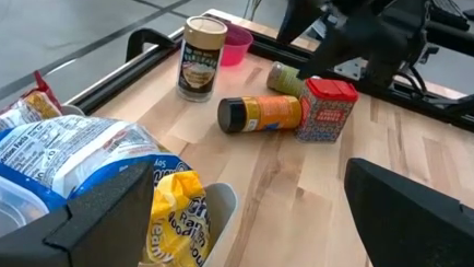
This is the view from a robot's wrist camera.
(1) Is the red box @ <328, 108> on the left or right of the gripper as seen in the photo?
Solution: Right.
(2) Would you say the upright tan canister @ <201, 58> is left or right of the gripper?
Solution: Left.
(3) Estimate how far from the lens the red box @ <328, 108> is.
Solution: ~47.2 cm.
(4) Along the approach vector, what's the offset from the TCP to the upright tan canister @ <201, 58>?
Solution: ~38.7 cm.
